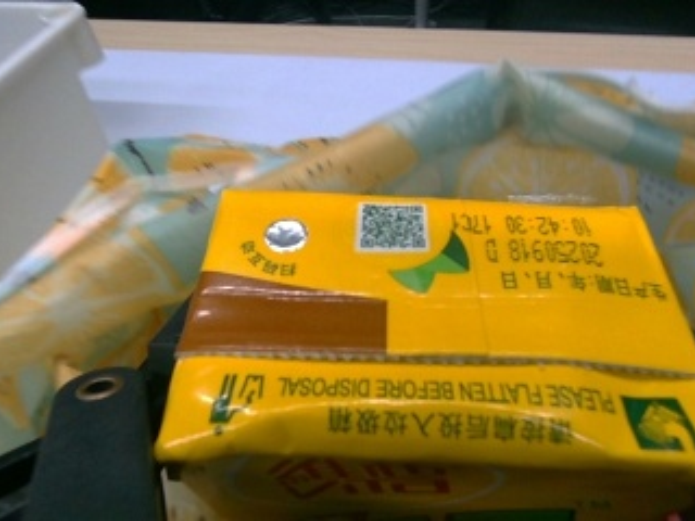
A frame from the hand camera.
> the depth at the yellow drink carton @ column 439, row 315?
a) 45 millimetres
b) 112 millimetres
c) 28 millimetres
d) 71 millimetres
d
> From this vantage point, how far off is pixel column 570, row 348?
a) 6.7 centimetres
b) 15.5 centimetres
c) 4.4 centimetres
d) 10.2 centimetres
a
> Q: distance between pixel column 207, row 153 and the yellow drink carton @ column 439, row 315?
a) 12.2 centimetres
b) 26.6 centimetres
a
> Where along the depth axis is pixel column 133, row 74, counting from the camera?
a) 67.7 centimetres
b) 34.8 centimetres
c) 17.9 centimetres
b
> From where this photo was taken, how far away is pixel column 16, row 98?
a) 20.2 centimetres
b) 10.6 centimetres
a
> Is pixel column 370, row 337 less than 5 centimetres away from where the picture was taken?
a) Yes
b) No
b
